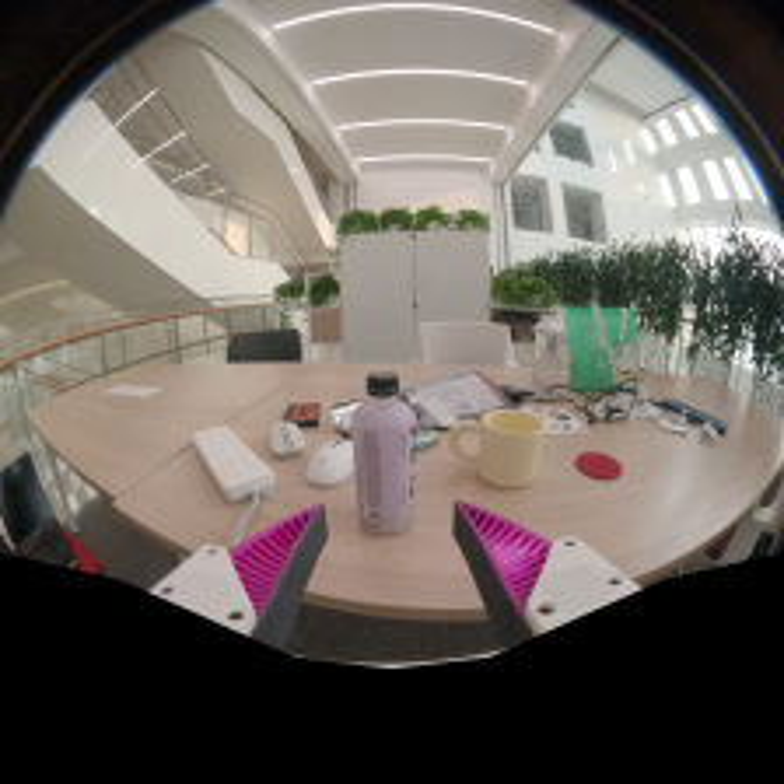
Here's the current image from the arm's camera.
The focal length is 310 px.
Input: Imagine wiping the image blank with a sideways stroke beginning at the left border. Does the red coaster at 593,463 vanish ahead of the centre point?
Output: No
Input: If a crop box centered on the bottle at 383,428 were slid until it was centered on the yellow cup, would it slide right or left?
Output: Right
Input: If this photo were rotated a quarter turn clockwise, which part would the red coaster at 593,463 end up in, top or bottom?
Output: Bottom
